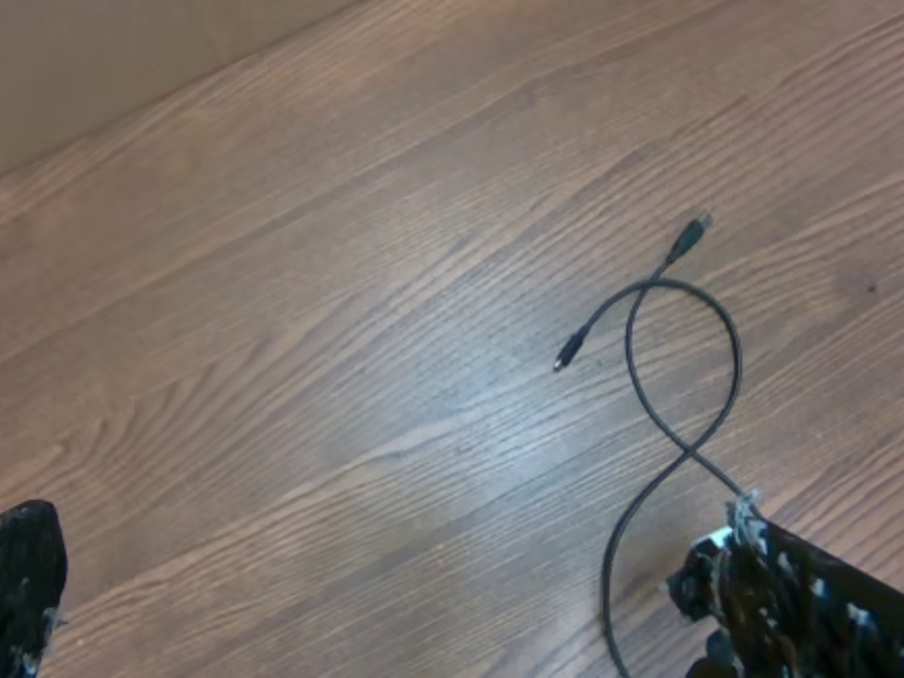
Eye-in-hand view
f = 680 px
1. Would you need to slide right to line up with the small plug at pixel 569,353?
yes
2. How far does the hand need to go straight ahead to be even with the small plug at pixel 569,353? Answer in a sentence.
Along the tool axis, the small plug at pixel 569,353 sits beyond the tool tip by 37.8 cm.
